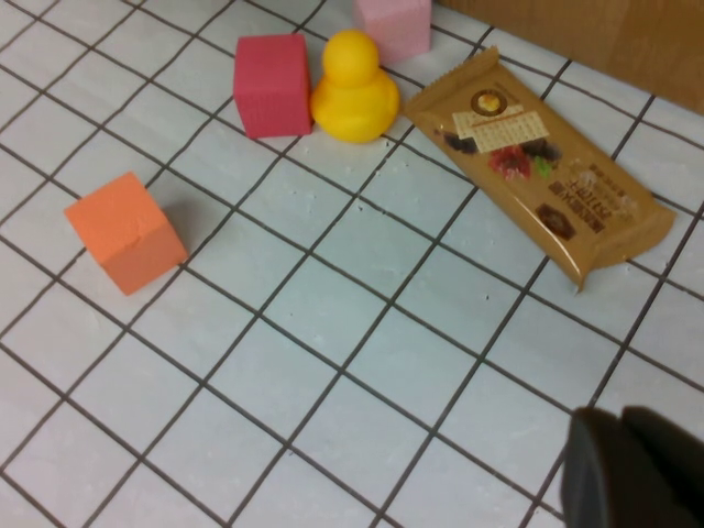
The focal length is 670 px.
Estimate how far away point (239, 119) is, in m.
0.37
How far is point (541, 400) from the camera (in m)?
0.29
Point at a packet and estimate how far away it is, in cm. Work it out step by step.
Location: (573, 200)
Endpoints: (447, 72), (632, 257)
Apparent span = sqrt((632 - 447)^2 + (257 - 72)^2) = 262 px
True span: about 13.2 cm
Distance from the camera = focal length * true span / apparent span = 670 * 13.2 / 262 = 33.8 cm
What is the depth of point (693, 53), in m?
0.32
